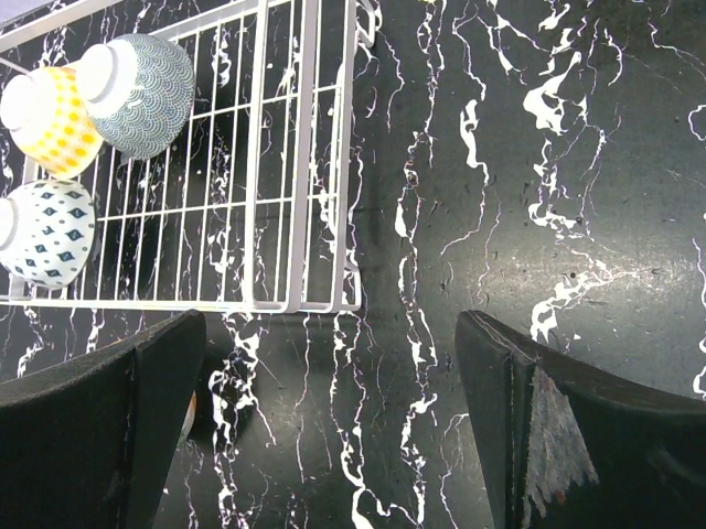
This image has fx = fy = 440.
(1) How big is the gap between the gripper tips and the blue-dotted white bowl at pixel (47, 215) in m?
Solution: Roughly 0.382 metres
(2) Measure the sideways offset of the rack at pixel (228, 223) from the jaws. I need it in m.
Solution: Left by 0.107 metres
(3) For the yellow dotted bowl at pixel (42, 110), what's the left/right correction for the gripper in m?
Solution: Left by 0.282 metres
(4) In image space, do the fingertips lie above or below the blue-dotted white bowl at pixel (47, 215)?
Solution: Below
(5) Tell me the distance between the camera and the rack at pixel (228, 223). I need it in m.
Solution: Roughly 0.413 metres
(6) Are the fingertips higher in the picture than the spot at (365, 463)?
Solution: Yes
